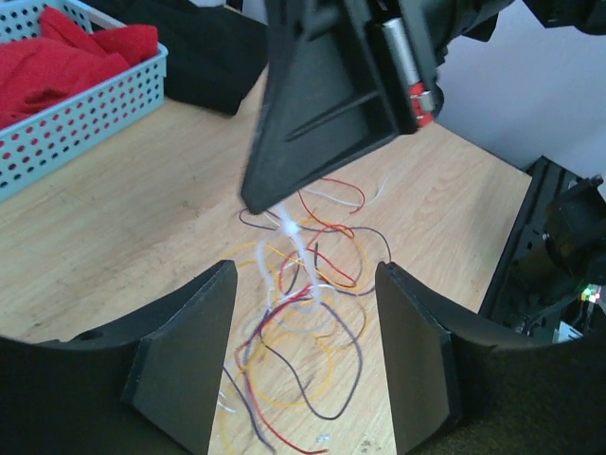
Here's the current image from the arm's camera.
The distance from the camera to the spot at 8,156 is 37 cm.
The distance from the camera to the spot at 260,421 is 32 cm.
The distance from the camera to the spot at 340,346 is 38 cm.
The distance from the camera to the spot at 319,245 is 45 cm.
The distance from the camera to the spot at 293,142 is 17 cm.
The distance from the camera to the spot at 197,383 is 10 cm.
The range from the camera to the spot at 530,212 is 57 cm.
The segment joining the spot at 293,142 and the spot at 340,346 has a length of 26 cm.
